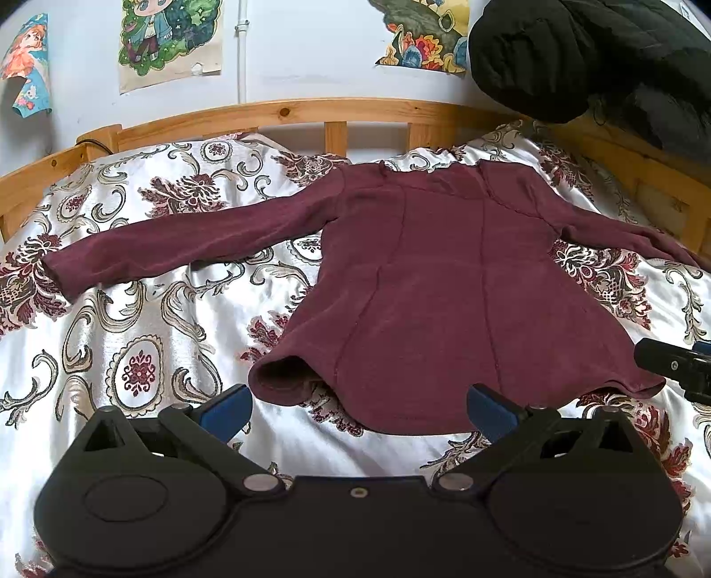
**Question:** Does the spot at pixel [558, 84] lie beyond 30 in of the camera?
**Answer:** No

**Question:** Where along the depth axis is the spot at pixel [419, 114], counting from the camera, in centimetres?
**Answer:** 64.2 cm

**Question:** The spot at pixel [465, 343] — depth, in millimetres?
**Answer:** 287 mm

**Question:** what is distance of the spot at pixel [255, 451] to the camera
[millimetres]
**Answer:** 199 mm

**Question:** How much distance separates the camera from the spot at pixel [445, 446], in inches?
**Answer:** 8.5 in

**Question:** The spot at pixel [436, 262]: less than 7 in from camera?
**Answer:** No

